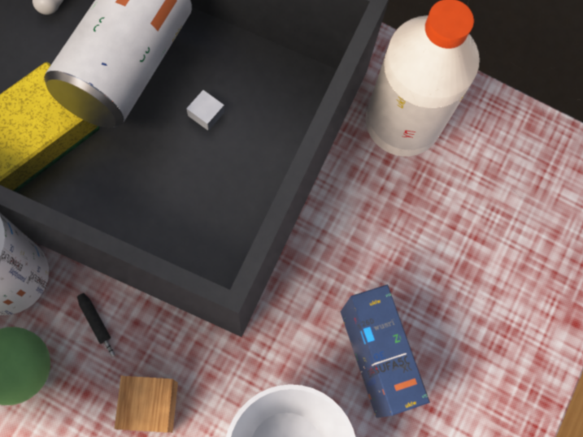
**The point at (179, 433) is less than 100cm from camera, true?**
yes

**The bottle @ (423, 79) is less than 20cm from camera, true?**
no

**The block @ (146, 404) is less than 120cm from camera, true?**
yes

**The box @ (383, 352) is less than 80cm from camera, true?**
yes

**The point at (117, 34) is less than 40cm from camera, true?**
no

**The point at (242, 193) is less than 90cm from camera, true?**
yes

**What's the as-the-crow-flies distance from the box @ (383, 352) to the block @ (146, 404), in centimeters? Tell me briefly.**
Straight line: 17.4cm.

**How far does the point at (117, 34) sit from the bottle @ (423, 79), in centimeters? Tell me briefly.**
I'd say 22.6cm.

